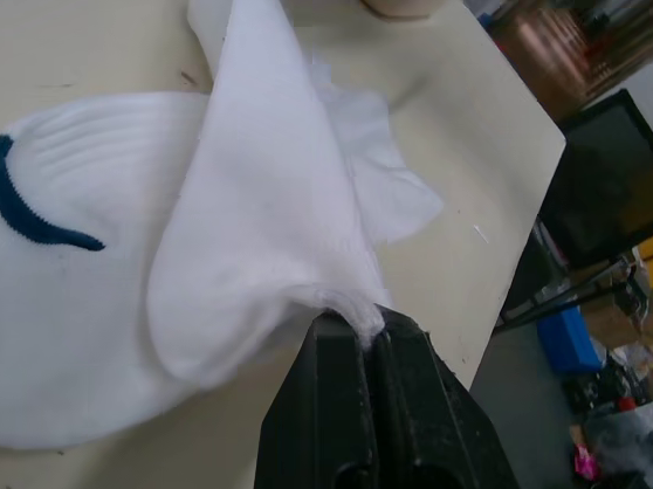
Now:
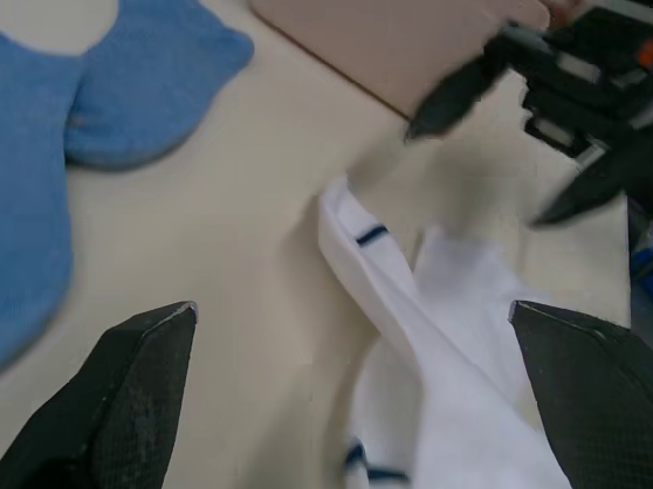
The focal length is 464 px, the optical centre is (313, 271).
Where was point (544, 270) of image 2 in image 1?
[441, 190]
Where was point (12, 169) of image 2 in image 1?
out of view
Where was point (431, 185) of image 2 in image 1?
[345, 55]
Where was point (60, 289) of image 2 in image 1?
out of view
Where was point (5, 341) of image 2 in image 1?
out of view
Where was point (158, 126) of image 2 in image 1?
out of view
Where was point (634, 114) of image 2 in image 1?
out of view
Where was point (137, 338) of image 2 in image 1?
on the gripper
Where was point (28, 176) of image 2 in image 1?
out of view
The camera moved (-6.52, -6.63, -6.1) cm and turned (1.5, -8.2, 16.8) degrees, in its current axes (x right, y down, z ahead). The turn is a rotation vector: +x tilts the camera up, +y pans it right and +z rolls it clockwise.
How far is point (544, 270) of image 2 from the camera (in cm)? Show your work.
Same point in image 1: (441, 190)
Lens distortion: small
With the camera's turn undone = (441, 190) rotated by (-1.5, 8.2, -16.8) degrees = (485, 154)
Disparity in y = 154 − 270 = -116 px
Pixels from centre = 154 − 271 = -117 px
Depth = (focal length × move down − pixels from centre × move ahead) ÷ disparity = (464 × (-6.63) − (-117) × (-6.1)) ÷ (-116) = (-3076.32 − 713.7) ÷ (-116) = -3790.02 ÷ (-116) = 32.7 cm
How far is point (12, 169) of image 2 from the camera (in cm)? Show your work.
Same point in image 1: out of view, so can't triangulate
Estimated depth ≈ 20.0 cm
